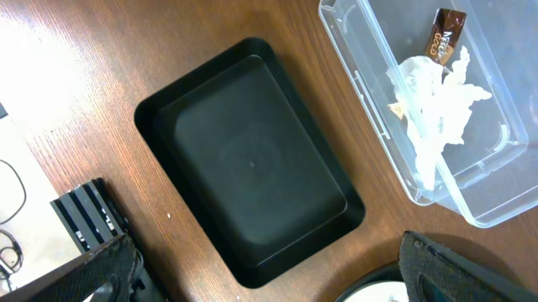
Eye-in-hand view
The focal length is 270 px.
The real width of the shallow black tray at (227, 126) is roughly 197 mm.
